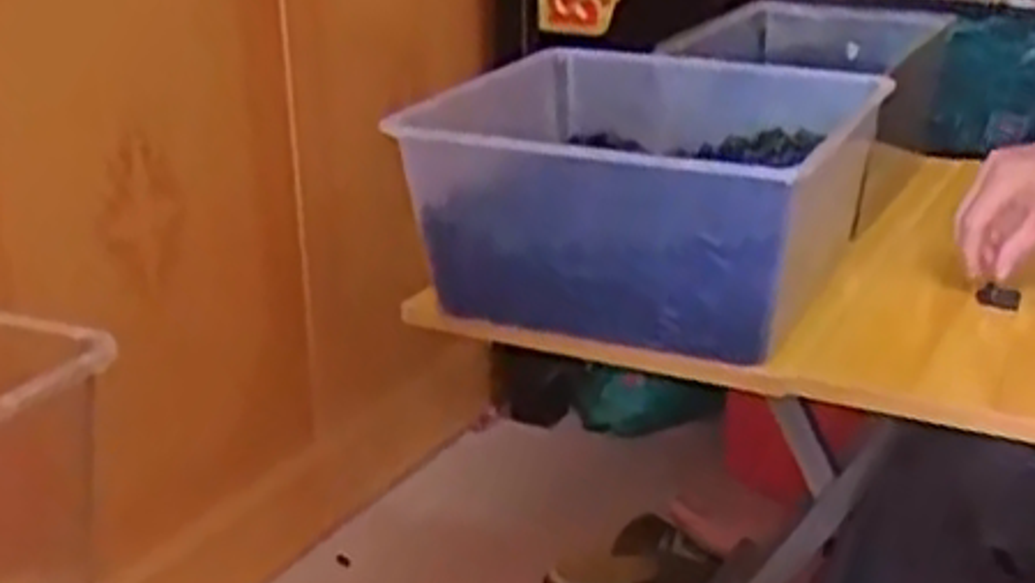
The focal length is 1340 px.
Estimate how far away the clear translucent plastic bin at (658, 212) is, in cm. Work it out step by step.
Edge pixels: (379, 124), (863, 173)
Real span ≈ 36.5 cm
Apparent span = √((863 - 379)² + (173 - 124)²) = 486 px
Depth = focal length × real span / apparent span = 1340 × 36.5 / 486 = 100.6 cm
